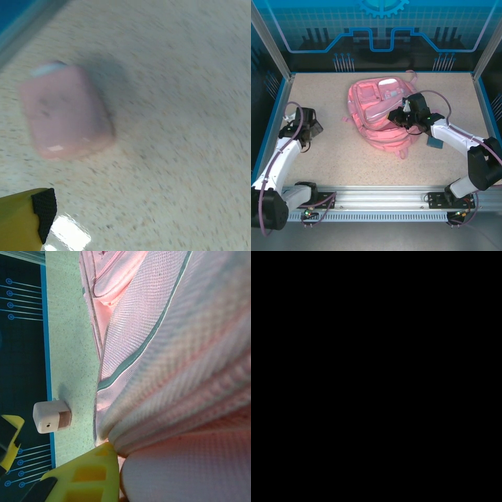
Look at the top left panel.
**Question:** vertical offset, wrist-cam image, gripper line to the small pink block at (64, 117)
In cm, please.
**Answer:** up by 1.2 centimeters

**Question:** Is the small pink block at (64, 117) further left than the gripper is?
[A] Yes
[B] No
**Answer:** A

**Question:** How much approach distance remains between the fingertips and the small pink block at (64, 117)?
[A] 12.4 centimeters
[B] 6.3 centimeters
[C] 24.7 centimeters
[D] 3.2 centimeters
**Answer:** B

